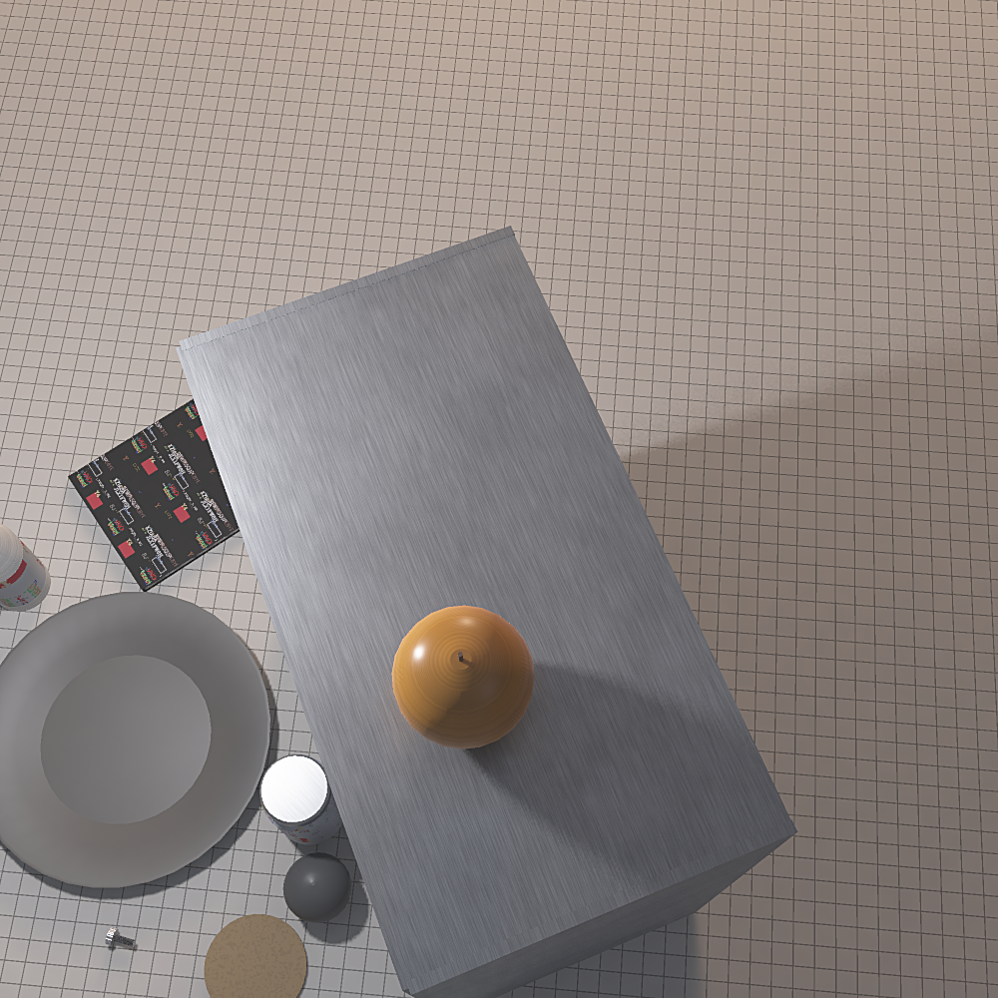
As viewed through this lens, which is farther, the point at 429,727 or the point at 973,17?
the point at 973,17

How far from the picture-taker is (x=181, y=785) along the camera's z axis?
121.1cm

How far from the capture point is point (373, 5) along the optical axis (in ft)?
5.030

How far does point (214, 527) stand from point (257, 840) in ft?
0.958

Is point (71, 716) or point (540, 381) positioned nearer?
point (540, 381)

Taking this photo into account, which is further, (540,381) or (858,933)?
(858,933)

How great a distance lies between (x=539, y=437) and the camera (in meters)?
0.834

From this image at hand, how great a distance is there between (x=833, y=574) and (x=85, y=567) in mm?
695

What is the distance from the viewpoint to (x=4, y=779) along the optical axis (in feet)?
3.954

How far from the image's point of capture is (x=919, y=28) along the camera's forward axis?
1513 millimetres

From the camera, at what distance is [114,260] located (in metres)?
1.415

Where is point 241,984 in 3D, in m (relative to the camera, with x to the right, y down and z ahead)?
(-0.214, 0.403, 1.150)

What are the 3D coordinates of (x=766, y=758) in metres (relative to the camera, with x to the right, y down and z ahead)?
(0.236, 0.229, 1.218)

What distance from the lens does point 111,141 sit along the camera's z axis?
1.470m

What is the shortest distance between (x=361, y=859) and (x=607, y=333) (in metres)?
0.751

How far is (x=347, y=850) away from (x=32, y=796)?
0.916 ft

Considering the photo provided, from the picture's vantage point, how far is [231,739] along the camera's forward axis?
1.220 m
